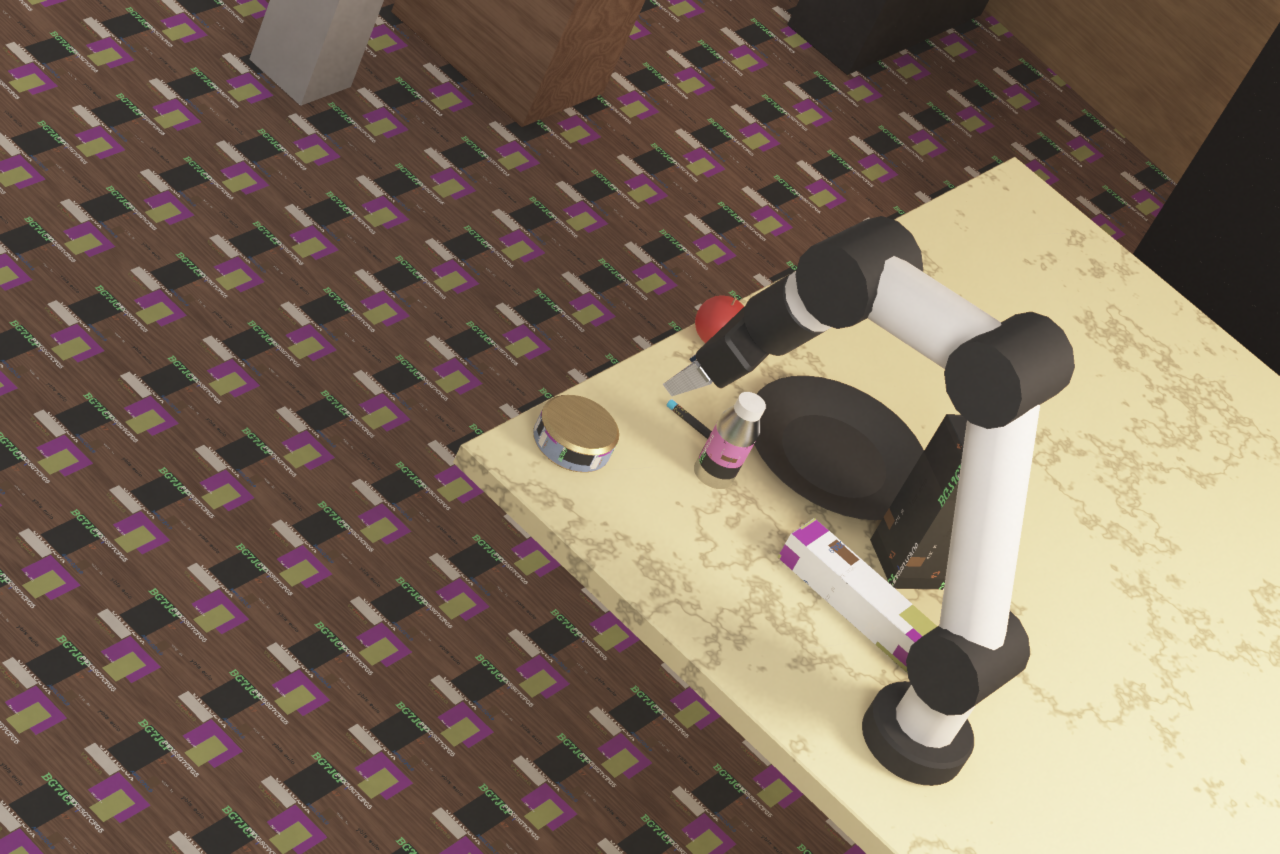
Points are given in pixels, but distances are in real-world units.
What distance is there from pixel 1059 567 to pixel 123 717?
1.208 m

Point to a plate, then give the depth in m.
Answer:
(835, 445), 3.213 m

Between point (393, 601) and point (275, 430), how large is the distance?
1.073 ft

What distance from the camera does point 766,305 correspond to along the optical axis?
282.9 cm

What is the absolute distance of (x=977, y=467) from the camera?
2721 mm

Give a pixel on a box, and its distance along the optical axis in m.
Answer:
[855, 590], 3.006 m

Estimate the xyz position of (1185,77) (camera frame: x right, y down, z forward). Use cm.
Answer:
(99.2, -63.5, 537.3)

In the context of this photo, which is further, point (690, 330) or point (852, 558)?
point (690, 330)

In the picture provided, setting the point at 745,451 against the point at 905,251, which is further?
the point at 745,451

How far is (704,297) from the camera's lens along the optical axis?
469.7cm

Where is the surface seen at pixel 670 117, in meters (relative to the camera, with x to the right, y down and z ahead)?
(0.052, -0.525, 5.014)

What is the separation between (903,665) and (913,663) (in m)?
0.169

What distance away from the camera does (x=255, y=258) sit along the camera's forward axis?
4372mm

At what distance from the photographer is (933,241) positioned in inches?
140.20

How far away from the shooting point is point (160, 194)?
4.396 meters

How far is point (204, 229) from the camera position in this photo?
172.28 inches

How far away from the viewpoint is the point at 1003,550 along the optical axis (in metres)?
2.758

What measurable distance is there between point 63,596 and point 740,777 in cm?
93.2

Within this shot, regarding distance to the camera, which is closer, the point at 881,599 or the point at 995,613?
the point at 995,613
